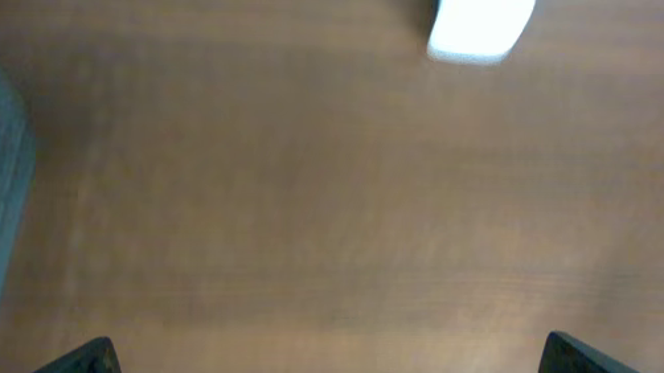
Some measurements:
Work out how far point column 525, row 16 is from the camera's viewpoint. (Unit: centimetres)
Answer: Looks like 42.1 cm.
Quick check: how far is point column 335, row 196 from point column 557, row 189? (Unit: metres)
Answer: 0.219 m or so.
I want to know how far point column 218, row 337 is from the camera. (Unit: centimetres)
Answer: Around 33.9 cm.
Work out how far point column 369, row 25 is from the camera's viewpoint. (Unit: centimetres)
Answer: Estimated at 47.1 cm.
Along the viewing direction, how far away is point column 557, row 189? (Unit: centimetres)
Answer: It's roughly 41.8 cm from the lens.
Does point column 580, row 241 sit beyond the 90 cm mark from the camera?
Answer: Nope
